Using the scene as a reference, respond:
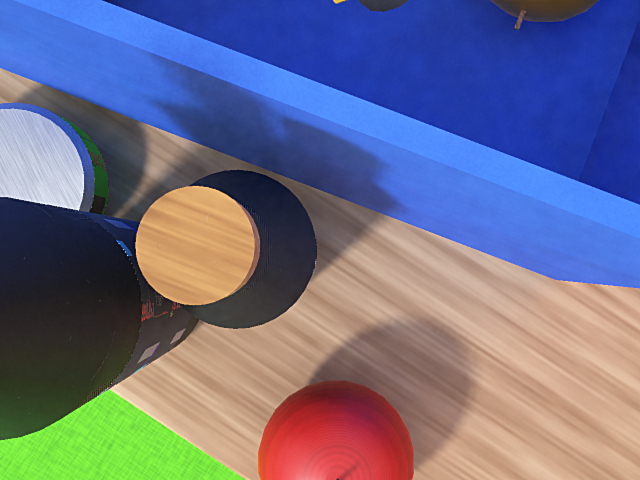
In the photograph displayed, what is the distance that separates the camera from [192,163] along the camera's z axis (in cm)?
41.9

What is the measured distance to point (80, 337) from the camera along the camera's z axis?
21.8 cm

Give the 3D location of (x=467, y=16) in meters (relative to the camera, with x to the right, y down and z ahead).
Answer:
(0.083, -0.126, 0.418)

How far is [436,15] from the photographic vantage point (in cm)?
41.8

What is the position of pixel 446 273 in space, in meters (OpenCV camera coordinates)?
(0.071, 0.019, 0.417)

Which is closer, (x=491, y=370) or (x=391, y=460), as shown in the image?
(x=391, y=460)

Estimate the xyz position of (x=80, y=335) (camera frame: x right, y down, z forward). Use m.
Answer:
(-0.070, 0.028, 0.217)

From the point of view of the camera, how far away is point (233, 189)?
0.829 ft

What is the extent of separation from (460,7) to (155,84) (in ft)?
0.741

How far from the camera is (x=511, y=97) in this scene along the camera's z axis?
0.417 m

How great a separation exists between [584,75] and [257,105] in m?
0.265

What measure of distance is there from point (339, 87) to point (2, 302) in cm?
26.3

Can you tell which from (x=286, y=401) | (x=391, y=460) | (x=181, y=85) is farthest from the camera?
(x=286, y=401)

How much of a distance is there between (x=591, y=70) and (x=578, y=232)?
22.5cm

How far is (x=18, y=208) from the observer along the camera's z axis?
226mm

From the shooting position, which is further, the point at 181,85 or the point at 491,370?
the point at 491,370

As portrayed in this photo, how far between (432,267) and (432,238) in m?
0.016

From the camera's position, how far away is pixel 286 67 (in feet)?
1.368

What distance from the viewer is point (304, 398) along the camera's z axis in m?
0.366

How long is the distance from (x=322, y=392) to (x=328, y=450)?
0.031 meters

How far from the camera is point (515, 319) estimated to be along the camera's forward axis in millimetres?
417

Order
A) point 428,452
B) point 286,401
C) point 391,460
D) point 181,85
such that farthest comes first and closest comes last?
point 428,452 > point 286,401 > point 391,460 > point 181,85

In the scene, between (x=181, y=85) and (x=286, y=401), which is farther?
(x=286, y=401)
